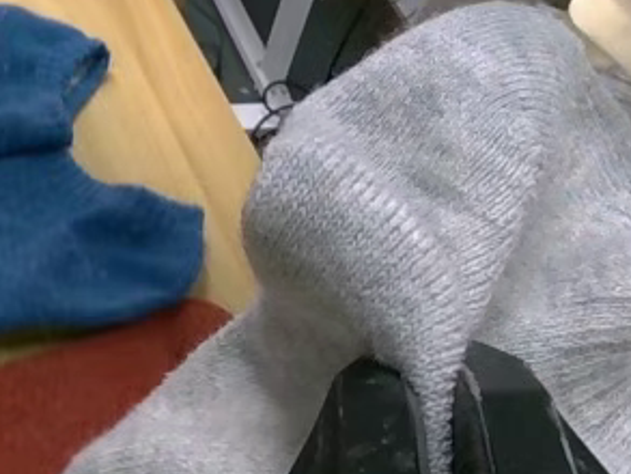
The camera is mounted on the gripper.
more remote of point 136,31 and the light grey sock at pixel 520,283 ... Point 136,31
point 552,438 or point 608,128 nearer camera ... Point 552,438
depth to point 524,24 ... 4.8 inches
sensor-to-point 472,343 distance ... 3.6 inches
measured distance point 552,438 to point 524,24 ... 2.8 inches
farther object (point 18,294 | point 472,175) ... Point 18,294
est. distance the light grey sock at pixel 520,283 to point 18,294 ... 8.5 inches
